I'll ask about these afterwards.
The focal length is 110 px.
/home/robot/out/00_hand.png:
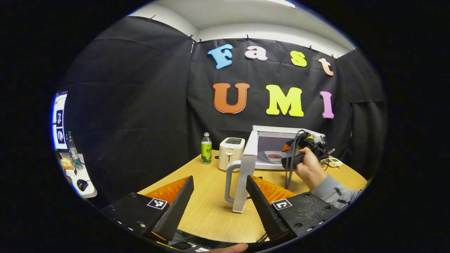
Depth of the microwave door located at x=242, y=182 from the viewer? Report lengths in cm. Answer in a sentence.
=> In this image, the depth of the microwave door located at x=242, y=182 is roughly 20.8 cm.
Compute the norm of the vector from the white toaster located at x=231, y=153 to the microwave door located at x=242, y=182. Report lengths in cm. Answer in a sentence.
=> Between the white toaster located at x=231, y=153 and the microwave door located at x=242, y=182, the distance is 31.6 cm.
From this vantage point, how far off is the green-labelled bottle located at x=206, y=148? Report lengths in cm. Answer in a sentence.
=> In camera coordinates, the green-labelled bottle located at x=206, y=148 has a depth of 60.2 cm.
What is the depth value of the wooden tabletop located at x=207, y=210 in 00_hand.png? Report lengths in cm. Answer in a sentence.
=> The wooden tabletop located at x=207, y=210 in 00_hand.png is at a depth of 25.7 cm.
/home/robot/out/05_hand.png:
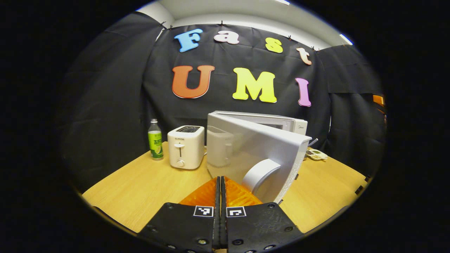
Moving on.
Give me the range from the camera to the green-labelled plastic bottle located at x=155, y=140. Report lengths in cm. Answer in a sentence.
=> The distance between the lens and the green-labelled plastic bottle located at x=155, y=140 is 41.2 cm.
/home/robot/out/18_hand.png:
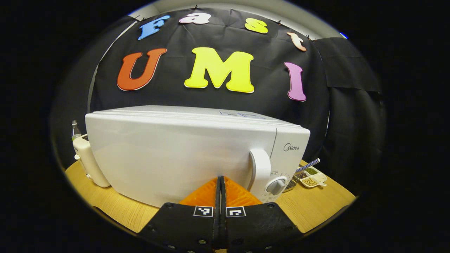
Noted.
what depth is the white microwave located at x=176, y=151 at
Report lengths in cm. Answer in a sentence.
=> As far as I can tell, the white microwave located at x=176, y=151 is 11.5 cm from the camera.
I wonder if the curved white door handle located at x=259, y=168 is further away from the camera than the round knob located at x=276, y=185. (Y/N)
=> N
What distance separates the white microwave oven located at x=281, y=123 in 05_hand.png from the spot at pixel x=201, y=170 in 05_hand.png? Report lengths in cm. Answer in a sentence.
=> In the real scene, the white microwave oven located at x=281, y=123 in 05_hand.png and the spot at pixel x=201, y=170 in 05_hand.png are separated by 36.0 cm, point to point.
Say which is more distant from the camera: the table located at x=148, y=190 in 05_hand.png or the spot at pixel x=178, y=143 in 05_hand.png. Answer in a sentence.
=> Between the table located at x=148, y=190 in 05_hand.png and the spot at pixel x=178, y=143 in 05_hand.png, the object deeper in the scene is the spot at pixel x=178, y=143 in 05_hand.png.
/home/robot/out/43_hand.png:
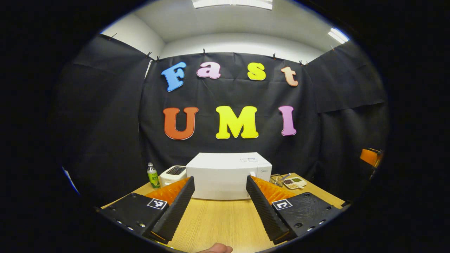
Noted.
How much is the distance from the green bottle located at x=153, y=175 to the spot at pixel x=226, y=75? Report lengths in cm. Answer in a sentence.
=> As the crow flies, the green bottle located at x=153, y=175 to the spot at pixel x=226, y=75 is 101.8 cm.
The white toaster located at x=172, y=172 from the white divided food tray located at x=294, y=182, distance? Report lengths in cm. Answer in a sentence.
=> The white divided food tray located at x=294, y=182 lies at a distance from the white toaster located at x=172, y=172 of about 75.5 cm.
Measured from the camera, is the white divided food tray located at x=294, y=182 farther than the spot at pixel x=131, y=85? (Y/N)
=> N
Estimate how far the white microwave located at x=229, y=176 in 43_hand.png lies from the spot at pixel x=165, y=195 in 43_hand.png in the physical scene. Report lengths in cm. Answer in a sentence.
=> The Euclidean distance from the spot at pixel x=165, y=195 in 43_hand.png to the white microwave located at x=229, y=176 in 43_hand.png measures 40.5 cm.
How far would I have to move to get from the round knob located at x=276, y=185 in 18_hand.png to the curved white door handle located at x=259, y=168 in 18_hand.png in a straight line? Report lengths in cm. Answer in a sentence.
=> A string stretched from the round knob located at x=276, y=185 in 18_hand.png to the curved white door handle located at x=259, y=168 in 18_hand.png would measure 8.1 cm.
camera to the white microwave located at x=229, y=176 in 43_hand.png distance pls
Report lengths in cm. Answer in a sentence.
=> The camera is separated from the white microwave located at x=229, y=176 in 43_hand.png by 45.1 cm.
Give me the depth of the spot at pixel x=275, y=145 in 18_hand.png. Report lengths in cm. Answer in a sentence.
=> The spot at pixel x=275, y=145 in 18_hand.png appears at a camera distance of 13.0 cm.
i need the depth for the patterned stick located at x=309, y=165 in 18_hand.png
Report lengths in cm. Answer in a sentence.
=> The distance from the camera to the patterned stick located at x=309, y=165 in 18_hand.png comes out to 23.1 cm.
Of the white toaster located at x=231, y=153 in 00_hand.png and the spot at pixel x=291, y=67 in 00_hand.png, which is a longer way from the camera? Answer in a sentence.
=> Comparing the white toaster located at x=231, y=153 in 00_hand.png with the spot at pixel x=291, y=67 in 00_hand.png, the object at greater depth is the spot at pixel x=291, y=67 in 00_hand.png.
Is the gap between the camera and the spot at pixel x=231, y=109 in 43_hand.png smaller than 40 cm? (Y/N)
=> N
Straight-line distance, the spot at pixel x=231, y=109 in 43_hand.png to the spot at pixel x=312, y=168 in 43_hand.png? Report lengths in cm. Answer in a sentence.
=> The segment joining the spot at pixel x=231, y=109 in 43_hand.png and the spot at pixel x=312, y=168 in 43_hand.png has a length of 105.0 cm.
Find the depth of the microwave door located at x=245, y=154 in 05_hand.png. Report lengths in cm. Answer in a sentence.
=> The distance between the lens and the microwave door located at x=245, y=154 in 05_hand.png is 17.7 cm.
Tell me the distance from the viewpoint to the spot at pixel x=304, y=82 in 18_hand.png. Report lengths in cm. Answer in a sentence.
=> The distance from the camera to the spot at pixel x=304, y=82 in 18_hand.png is 53.7 cm.
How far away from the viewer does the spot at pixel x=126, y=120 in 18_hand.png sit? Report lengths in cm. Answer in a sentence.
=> The spot at pixel x=126, y=120 in 18_hand.png lies at roughly 9.8 cm from the camera.
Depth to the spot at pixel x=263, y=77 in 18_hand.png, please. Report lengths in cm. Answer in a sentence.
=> The distance from the camera to the spot at pixel x=263, y=77 in 18_hand.png is 51.1 cm.
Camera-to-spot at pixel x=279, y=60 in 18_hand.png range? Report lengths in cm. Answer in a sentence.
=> Measured from the camera, the spot at pixel x=279, y=60 in 18_hand.png is 50.5 cm away.
